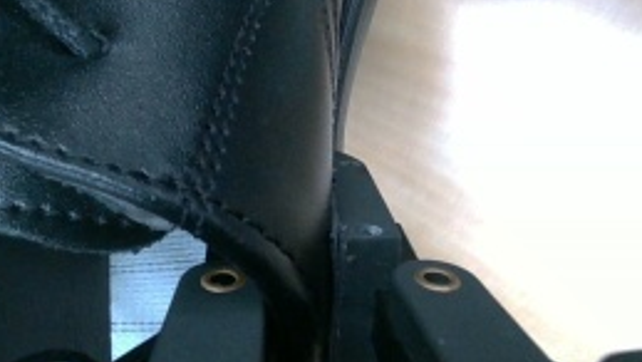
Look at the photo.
(1) Find out if pixel x=184, y=145 is farther than 20 centimeters from the camera
(Y/N)
Solution: N.
(2) Which is nearest the camera out of pixel x=425, y=234 and pixel x=169, y=65?
Solution: Pixel x=169, y=65.
(3) Estimate the distance from the camera to pixel x=556, y=249. In centimetres, please.
Solution: Approximately 20.4 centimeters.
(4) Is pixel x=618, y=70 out past 14 centimeters from the camera? (Y/N)
Solution: Y.
(5) is the camera less than 10 centimeters away from pixel x=402, y=355
(Y/N)
Solution: Y.
(6) What's the camera depth reading for pixel x=586, y=100? In centimetres, please.
Solution: Approximately 20.5 centimeters.
(7) how far is pixel x=402, y=355 from pixel x=169, y=65 in real life
In centimetres, please.
Solution: Approximately 5.0 centimeters.
